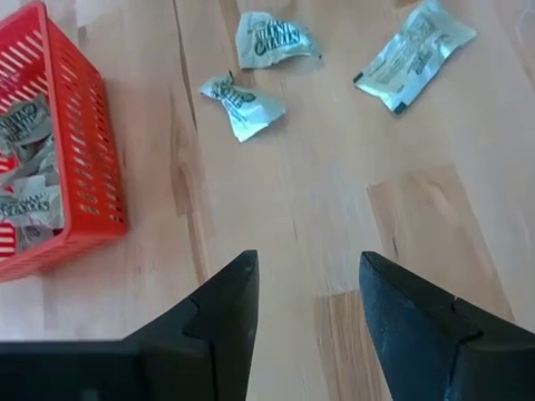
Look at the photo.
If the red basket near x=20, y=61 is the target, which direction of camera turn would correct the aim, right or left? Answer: left
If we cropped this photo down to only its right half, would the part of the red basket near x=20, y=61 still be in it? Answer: no
